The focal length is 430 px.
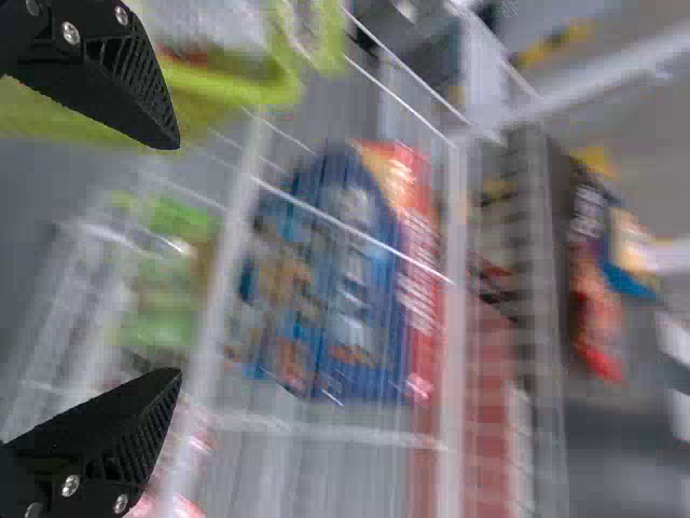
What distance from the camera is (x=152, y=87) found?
0.14 metres

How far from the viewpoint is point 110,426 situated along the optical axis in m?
0.12

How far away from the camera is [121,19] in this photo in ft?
0.40

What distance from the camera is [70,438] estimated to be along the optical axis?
107 mm

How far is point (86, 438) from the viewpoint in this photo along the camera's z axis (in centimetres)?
10.8

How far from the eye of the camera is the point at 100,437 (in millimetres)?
109

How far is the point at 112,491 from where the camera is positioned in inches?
4.34
